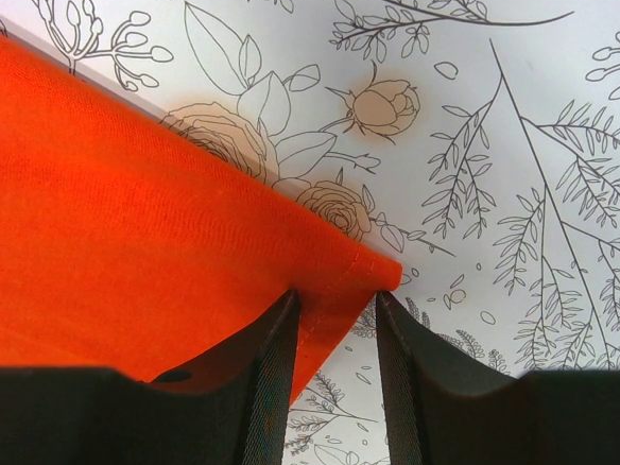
Prompt: how much left or right till im lined up with the cloth @ (x=144, y=250)
Measure in centimeters.
Response: Left by 6.6 centimeters.

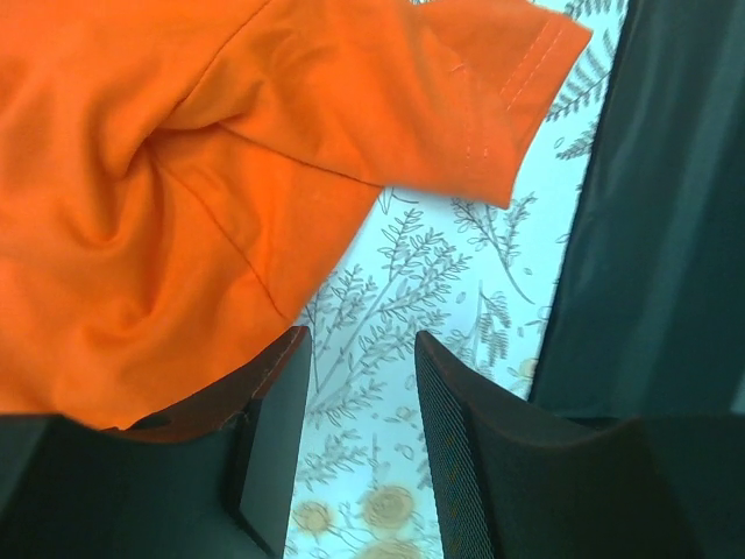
Prompt: how much left or right till im lined up with the orange shirt @ (x=200, y=150)
Measure in centimeters.
Response: Left by 5.9 centimeters.

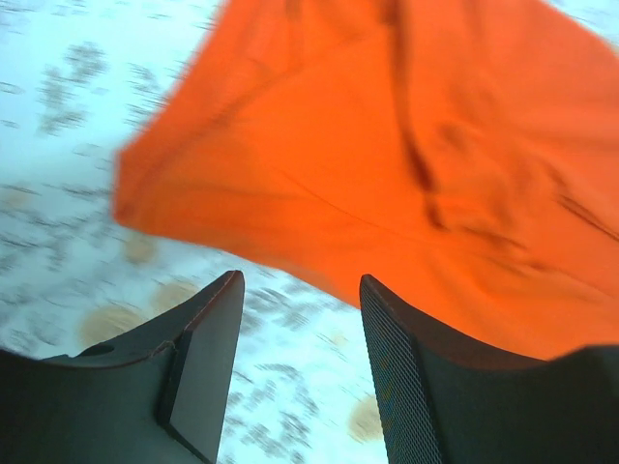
Prompt: how much left or right till im lined up with the orange shirt @ (x=424, y=145)
Measure in centimeters.
Response: Right by 7.8 centimeters.

